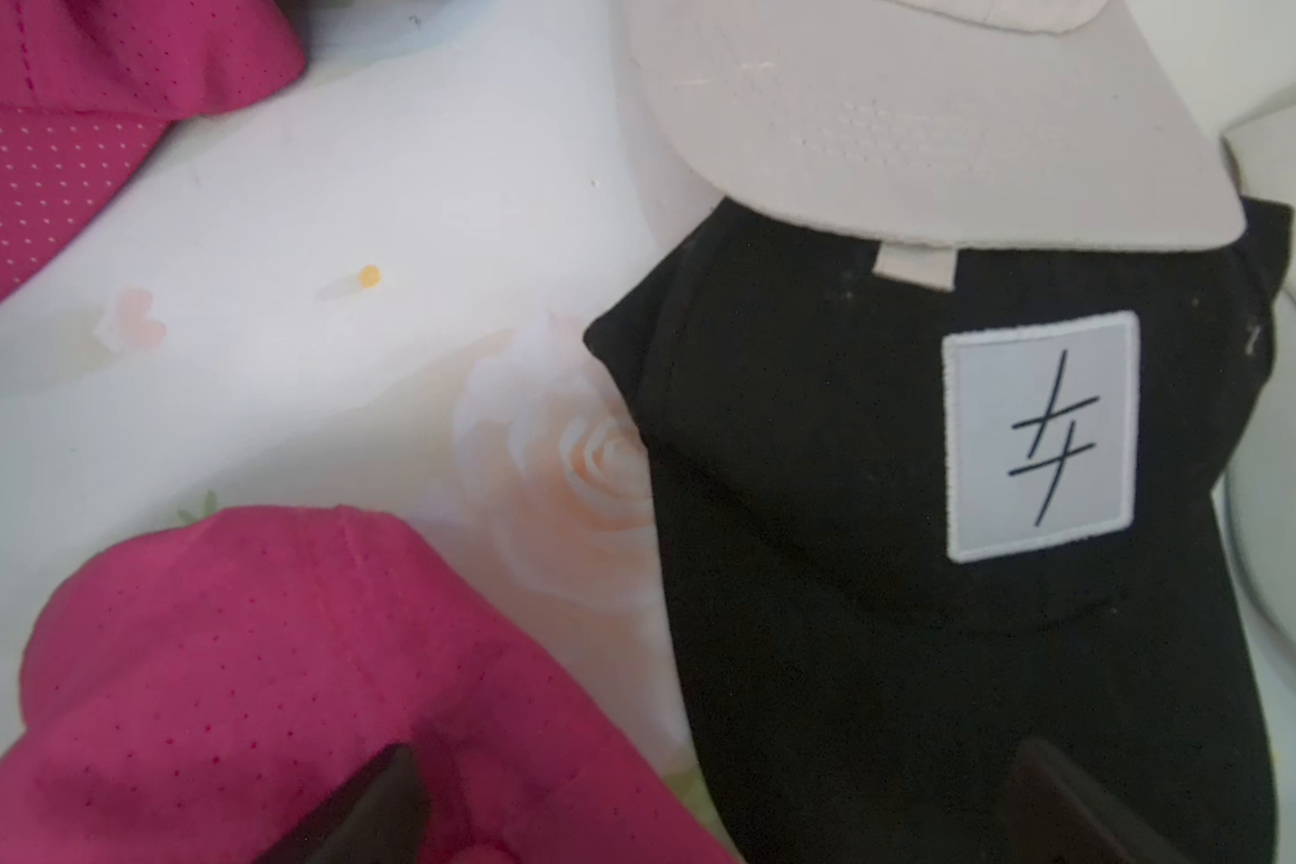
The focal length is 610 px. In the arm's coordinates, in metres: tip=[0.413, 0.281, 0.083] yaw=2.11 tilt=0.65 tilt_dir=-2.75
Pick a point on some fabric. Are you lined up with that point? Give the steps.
Fabric: at (246, 648)
Going straight down, the gripper lands at: (691, 676)
Gap right in the image ≈ -0.072 m
Gap up in the image ≈ 0.018 m
Image right, in the arm's axes = (cos(yaw), sin(yaw)) = (cos(2.11), sin(2.11)) = (-0.513, 0.858)
Image up, in the arm's axes = (-sin(yaw), cos(yaw)) = (-0.858, -0.513)
Move = gap right × image right + gap up × image up = -0.072 × (-0.513, 0.858) + 0.018 × (-0.858, -0.513) = (0.021, -0.071) m
New position = tip + move = (0.413, 0.281) + (0.021, -0.071) = (0.434, 0.210) m
Distance to move = √(0.021² + (-0.071)²) = 0.074 m
Lined up (within 0.02 m)? 0.074 ≥ 0.02, so no
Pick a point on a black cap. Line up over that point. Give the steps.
Black cap: at (877, 426)
Going straight down, the gripper lands at: (691, 676)
Gap right in the image ≈ 0.038 m
Gap up in the image ≈ 0.055 m
Image right, in the arm's axes = (cos(yaw), sin(yaw)) = (cos(2.11), sin(2.11)) = (-0.513, 0.858)
Image up, in the arm's axes = (-sin(yaw), cos(yaw)) = (-0.858, -0.513)
Move = gap right × image right + gap up × image up = 0.038 × (-0.513, 0.858) + 0.055 × (-0.858, -0.513) = (-0.067, 0.004) m
New position = tip + move = (0.413, 0.281) + (-0.067, 0.004) = (0.346, 0.285) m
Distance to move = √((-0.067)² + 0.004²) = 0.067 m
Lined up to begin with (within 0.02 m)? 0.067 ≥ 0.02, so no
